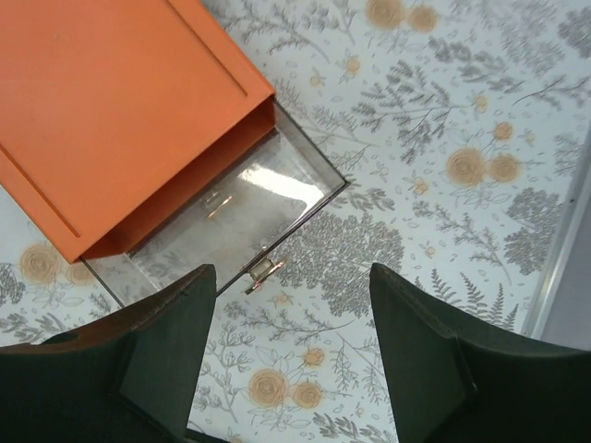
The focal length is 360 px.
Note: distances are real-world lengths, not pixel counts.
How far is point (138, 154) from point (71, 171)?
42 millimetres

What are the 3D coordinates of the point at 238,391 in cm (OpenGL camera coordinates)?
(-5.8, -16.8, -36.5)

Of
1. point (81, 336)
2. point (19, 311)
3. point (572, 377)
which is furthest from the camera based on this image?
point (19, 311)

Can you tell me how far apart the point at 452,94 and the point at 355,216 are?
0.16 m

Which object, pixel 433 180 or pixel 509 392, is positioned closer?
pixel 509 392

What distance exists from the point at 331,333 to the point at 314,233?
4.09 inches

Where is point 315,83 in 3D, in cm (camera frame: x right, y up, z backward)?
(2.0, 14.5, -36.8)

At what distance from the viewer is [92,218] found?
0.22 meters

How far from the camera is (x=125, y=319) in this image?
0.287 feet

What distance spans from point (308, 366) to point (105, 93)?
0.30 metres

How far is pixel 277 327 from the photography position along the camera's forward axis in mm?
367

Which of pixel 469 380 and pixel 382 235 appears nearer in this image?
pixel 469 380

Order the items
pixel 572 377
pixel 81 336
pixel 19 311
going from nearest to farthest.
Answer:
pixel 572 377, pixel 81 336, pixel 19 311

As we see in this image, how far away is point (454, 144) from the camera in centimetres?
37.3

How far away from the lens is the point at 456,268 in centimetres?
37.2

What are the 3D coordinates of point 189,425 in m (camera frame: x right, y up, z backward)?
(-0.107, -0.203, -0.363)

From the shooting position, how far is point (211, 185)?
364mm

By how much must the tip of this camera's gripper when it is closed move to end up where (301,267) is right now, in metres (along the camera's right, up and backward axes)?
(0.007, -0.023, -0.218)

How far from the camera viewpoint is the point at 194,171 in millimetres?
282

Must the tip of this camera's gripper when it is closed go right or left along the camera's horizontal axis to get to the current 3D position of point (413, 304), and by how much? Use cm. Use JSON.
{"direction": "right", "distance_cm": 3.3}

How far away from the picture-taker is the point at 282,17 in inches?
14.47

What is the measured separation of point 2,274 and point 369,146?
0.39 metres

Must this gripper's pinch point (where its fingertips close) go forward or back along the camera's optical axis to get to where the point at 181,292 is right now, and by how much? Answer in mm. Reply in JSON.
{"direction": "back", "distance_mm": 41}

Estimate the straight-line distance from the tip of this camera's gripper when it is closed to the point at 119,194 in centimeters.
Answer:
13.0

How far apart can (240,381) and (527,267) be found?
0.32 m

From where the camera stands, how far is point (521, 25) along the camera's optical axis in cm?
37.5

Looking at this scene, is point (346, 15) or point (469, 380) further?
point (346, 15)
